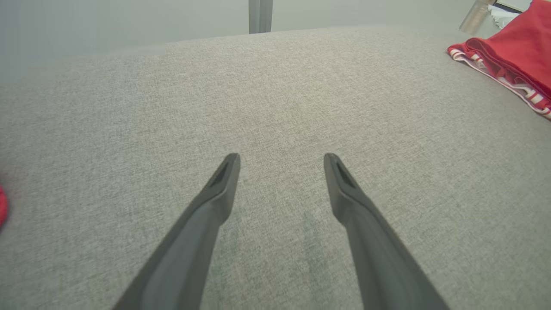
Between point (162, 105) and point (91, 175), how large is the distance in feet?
0.26

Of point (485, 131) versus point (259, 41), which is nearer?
point (485, 131)

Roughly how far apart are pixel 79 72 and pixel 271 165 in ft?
0.79

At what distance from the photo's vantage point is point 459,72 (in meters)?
0.30

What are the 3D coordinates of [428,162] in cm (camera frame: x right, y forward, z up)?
(13.3, 17.7, -1.3)

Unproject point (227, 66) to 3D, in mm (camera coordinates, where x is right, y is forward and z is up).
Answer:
(-55, 244, 96)

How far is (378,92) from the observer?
233 millimetres

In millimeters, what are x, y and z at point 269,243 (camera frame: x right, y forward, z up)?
(-3, 124, -56)

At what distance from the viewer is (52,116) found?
17.0 centimetres

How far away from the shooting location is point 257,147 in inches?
6.55

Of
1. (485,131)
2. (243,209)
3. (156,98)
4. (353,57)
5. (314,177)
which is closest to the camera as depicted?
(243,209)

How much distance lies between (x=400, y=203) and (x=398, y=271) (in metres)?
0.11

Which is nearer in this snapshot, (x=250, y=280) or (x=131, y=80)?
(x=250, y=280)

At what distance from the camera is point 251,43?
11.82 inches

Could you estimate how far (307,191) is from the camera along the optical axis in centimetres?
14.7

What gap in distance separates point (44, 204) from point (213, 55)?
0.709 feet

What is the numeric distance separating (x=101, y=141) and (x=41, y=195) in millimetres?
50

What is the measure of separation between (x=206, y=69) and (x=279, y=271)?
0.696 feet

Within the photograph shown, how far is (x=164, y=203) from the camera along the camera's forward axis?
0.13 meters

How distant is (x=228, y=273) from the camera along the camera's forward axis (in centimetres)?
11.2

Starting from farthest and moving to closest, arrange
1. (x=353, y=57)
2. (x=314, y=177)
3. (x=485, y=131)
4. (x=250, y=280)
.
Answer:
(x=353, y=57) → (x=485, y=131) → (x=314, y=177) → (x=250, y=280)

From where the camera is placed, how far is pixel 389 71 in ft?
0.89

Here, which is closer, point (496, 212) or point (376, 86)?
point (496, 212)
